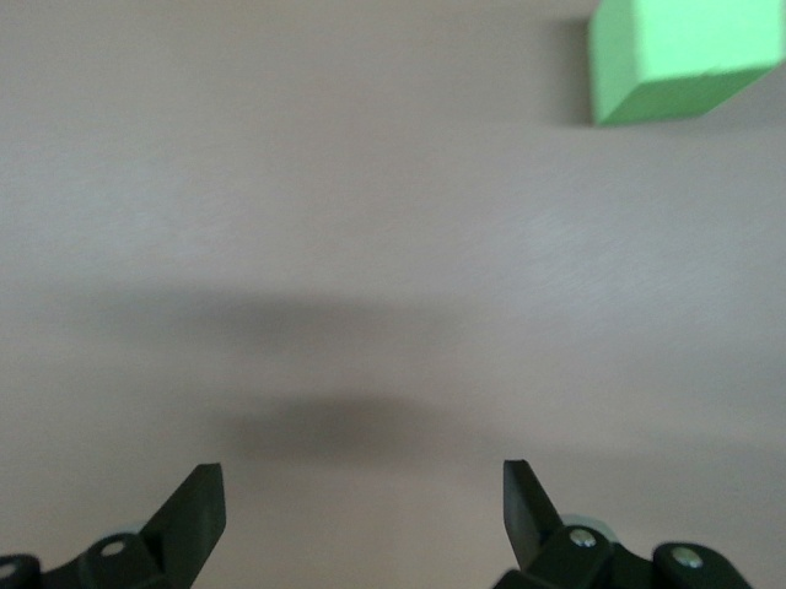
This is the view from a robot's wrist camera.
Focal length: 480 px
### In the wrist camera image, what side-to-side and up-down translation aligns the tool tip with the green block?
Right: 13.1 cm and up: 15.9 cm.

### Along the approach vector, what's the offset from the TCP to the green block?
6.1 cm.

